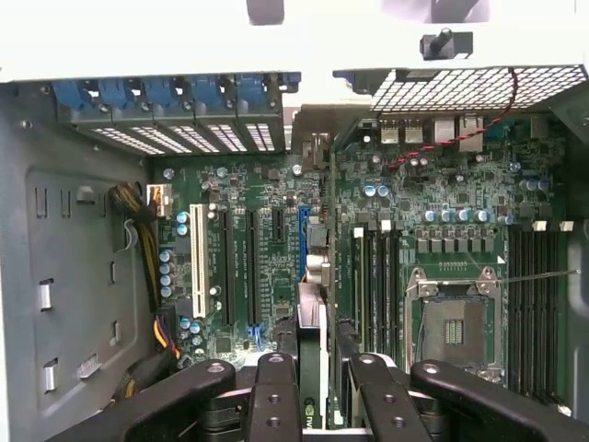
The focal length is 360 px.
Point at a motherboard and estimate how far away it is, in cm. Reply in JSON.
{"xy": [418, 241], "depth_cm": 27.8}
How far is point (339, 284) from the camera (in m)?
0.28
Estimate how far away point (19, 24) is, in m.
0.13
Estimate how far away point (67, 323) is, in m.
0.18
